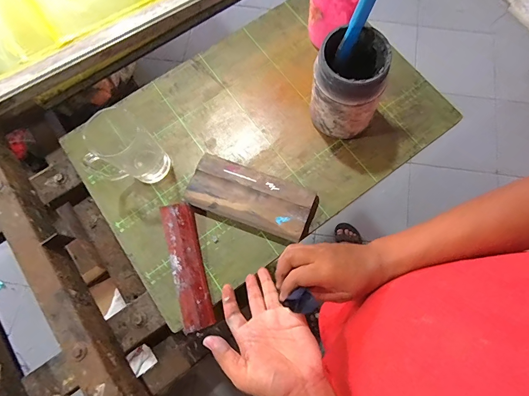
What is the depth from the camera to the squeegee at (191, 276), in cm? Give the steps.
Edges: (174, 203), (200, 331)
Actual span across the view ~ 20.2 cm
Apparent span = sqrt((200 - 174)**2 + (331 - 203)**2) = 131 px
Focal length ~ 330 px
Distance from the camera = focal length * actual span / apparent span = 330 * 20.2 / 131 = 50.9 cm
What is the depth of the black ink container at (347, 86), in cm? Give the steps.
Edges: (365, 23), (342, 139)
Actual span across the view ~ 18.2 cm
Apparent span = sqrt((365 - 342)**2 + (139 - 23)**2) = 118 px
Distance from the camera = focal length * actual span / apparent span = 330 * 18.2 / 118 = 50.9 cm
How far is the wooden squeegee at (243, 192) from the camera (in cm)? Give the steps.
Edges: (190, 178), (312, 220)
Actual span across the view ~ 21.1 cm
Apparent span = sqrt((312 - 190)**2 + (220 - 178)**2) = 129 px
Distance from the camera = focal length * actual span / apparent span = 330 * 21.1 / 129 = 54.0 cm
